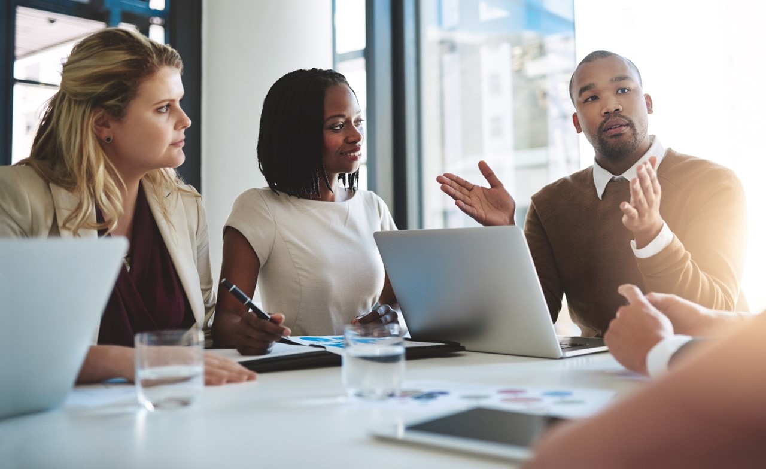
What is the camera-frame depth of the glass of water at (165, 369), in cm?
87.5
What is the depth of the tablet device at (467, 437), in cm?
68.1
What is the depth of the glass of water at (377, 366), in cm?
92.2
